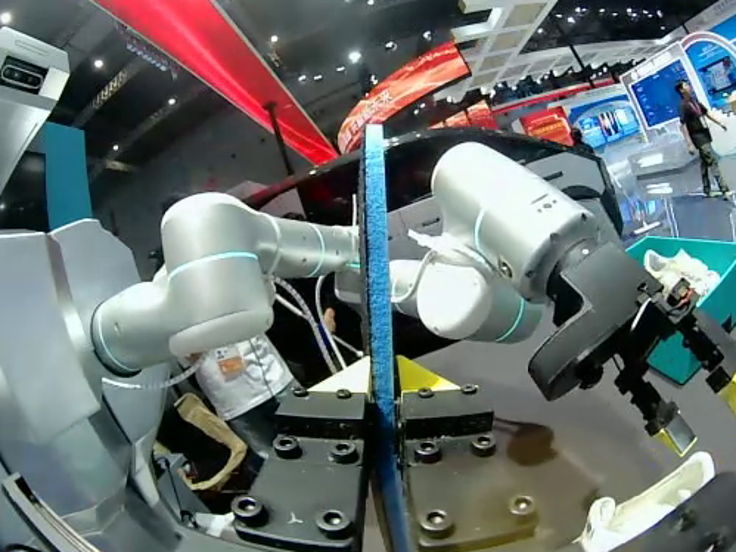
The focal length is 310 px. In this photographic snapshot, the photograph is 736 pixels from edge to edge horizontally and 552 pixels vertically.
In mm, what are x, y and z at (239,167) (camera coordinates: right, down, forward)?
(-2728, -2220, 5901)

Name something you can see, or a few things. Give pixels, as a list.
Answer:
- shoe (643, 504)

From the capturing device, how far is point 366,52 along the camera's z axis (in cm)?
556.5

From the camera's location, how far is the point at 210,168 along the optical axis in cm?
586.1

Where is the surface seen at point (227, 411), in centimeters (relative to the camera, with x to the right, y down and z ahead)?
(-59.5, 58.4, 115.1)

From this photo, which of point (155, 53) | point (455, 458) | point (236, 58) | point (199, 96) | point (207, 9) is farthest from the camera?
point (199, 96)

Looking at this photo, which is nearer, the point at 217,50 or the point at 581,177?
the point at 581,177

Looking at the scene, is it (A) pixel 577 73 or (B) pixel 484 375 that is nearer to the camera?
(B) pixel 484 375

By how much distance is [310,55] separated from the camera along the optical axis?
17.126 ft

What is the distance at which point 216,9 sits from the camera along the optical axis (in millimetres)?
3023

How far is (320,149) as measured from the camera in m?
6.62

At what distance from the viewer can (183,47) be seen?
3277 mm

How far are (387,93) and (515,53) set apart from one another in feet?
12.44

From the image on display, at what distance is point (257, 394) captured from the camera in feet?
3.85

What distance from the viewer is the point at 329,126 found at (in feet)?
22.14

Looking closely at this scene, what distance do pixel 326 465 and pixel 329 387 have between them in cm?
3.1

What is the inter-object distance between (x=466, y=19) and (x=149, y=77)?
672.9 cm

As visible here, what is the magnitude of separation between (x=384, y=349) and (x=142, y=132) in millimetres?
7518
